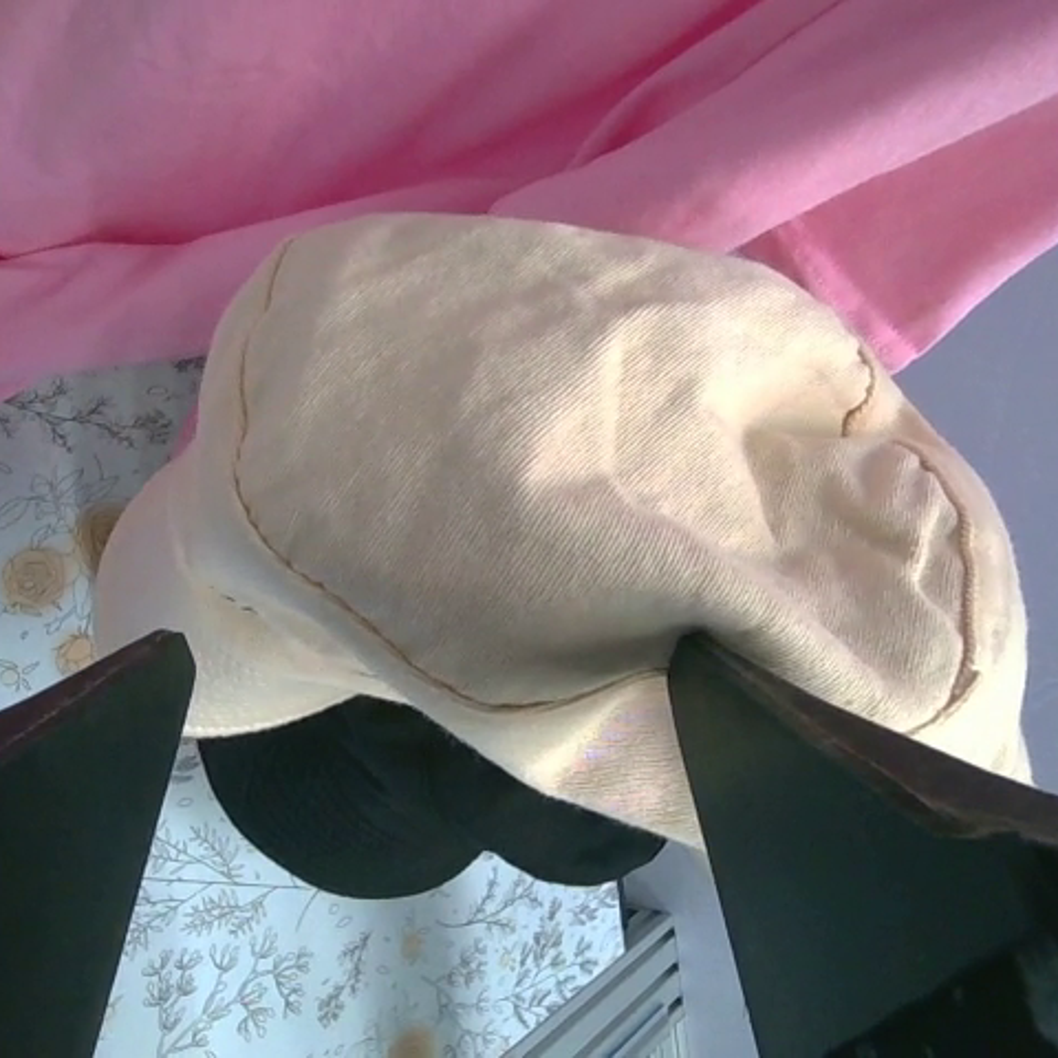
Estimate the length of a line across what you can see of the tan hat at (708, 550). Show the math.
Real size ≈ 15.0 cm
Endpoints: (193, 439), (1024, 619)
Size in the image = √((1024 - 193)² + (619 - 439)²) = 850 px
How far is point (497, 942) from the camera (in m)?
0.577
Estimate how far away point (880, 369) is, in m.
0.167
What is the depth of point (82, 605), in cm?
39.5
